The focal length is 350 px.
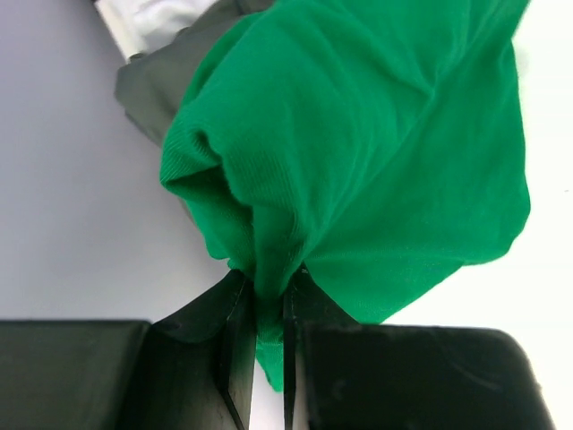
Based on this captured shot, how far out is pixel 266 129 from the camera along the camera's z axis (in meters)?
0.099

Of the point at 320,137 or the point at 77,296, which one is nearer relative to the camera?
the point at 320,137

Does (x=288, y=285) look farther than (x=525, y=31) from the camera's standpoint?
No

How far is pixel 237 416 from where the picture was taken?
8.8cm

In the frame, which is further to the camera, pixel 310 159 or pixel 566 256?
pixel 566 256

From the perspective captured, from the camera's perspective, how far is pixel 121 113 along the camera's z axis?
344mm

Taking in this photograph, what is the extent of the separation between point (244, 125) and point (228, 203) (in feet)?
0.077

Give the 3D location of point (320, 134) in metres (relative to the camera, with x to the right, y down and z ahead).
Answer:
(0.012, -0.028, 0.113)

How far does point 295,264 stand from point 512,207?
0.200 m

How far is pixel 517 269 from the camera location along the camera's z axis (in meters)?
0.271

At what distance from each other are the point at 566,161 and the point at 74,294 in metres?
0.362

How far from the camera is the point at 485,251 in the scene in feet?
0.786

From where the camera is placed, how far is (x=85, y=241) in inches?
11.09

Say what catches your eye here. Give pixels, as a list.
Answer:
- dark olive-grey t-shirt (154,82)
- green cloth (375,161)

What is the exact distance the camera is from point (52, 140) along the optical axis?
27.9 cm

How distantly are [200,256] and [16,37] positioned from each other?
24.7cm

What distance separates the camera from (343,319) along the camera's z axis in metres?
0.082

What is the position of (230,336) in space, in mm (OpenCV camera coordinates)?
(-11, 25, 77)
